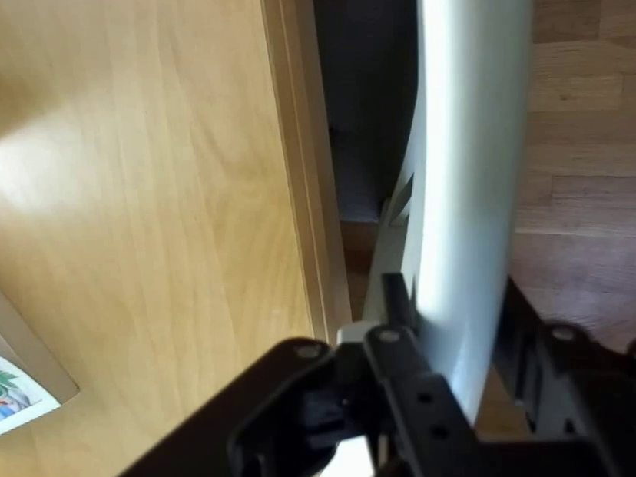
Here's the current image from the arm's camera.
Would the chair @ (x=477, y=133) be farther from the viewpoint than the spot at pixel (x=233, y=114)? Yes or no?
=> No
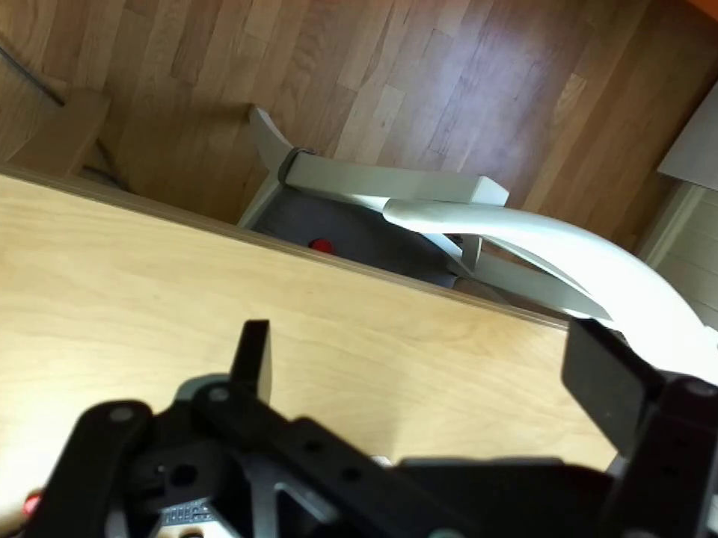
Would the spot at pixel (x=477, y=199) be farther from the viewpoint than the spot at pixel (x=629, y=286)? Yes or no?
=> No
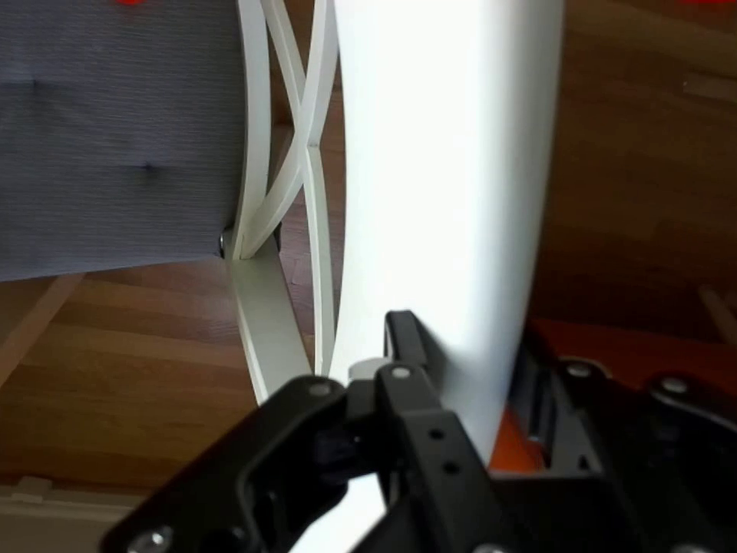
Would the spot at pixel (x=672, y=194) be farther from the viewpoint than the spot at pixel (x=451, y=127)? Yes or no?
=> Yes
